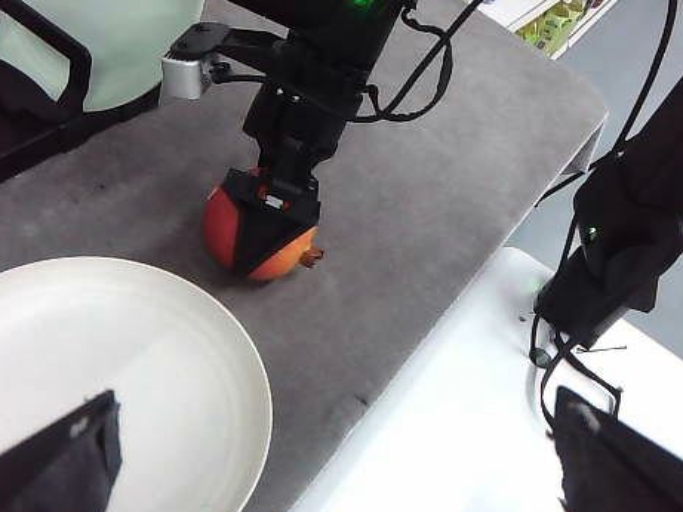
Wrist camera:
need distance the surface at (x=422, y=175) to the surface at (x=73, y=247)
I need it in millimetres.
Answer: 332mm.
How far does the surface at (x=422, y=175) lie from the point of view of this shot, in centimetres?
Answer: 65cm.
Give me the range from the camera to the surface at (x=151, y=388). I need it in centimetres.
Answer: 41cm.
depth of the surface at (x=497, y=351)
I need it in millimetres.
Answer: 536mm.
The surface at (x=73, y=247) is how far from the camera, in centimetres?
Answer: 46cm.
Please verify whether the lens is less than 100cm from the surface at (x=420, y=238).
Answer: Yes.
